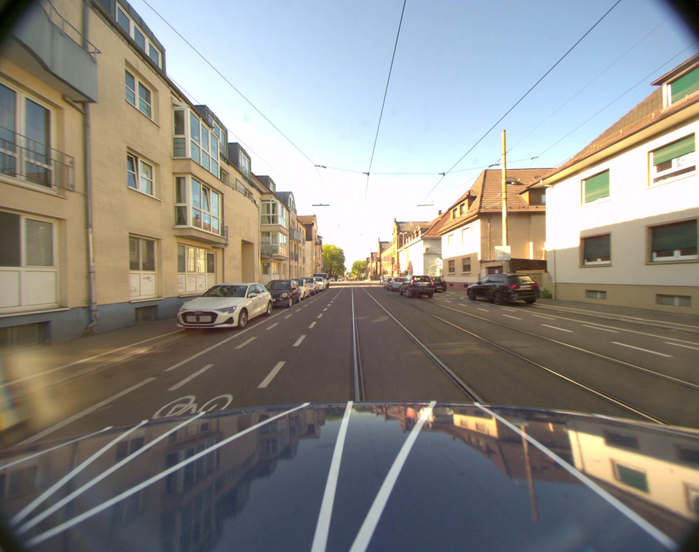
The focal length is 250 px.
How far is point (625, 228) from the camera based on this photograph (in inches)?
398

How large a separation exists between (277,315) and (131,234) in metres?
5.83

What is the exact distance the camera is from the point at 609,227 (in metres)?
10.7

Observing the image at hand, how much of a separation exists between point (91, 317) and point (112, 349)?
135 cm

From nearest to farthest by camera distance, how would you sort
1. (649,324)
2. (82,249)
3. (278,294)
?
(82,249), (649,324), (278,294)

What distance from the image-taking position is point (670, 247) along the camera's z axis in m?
8.82

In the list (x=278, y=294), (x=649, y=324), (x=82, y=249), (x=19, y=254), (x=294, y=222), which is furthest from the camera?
(x=294, y=222)

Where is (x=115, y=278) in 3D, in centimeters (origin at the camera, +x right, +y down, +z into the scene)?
(-696, 0, 724)

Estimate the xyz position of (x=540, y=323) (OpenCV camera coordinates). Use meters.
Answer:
(6.51, 1.55, 8.44)

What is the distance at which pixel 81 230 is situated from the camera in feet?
20.9

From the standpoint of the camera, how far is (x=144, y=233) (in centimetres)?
828

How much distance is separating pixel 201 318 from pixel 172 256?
4.52 metres

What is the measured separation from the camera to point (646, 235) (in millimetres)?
9409

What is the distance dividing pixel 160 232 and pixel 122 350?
4884 mm

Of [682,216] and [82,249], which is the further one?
[682,216]

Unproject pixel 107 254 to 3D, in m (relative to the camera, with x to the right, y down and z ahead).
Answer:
(-6.99, -0.68, 7.05)

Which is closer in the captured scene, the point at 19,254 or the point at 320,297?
the point at 19,254

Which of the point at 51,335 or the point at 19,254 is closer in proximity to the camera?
the point at 19,254

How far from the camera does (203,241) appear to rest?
34.4 ft

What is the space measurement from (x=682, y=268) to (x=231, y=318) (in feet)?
48.8

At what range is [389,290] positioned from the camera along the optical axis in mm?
25982

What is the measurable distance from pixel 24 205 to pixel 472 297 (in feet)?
59.7

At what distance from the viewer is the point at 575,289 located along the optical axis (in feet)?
40.9
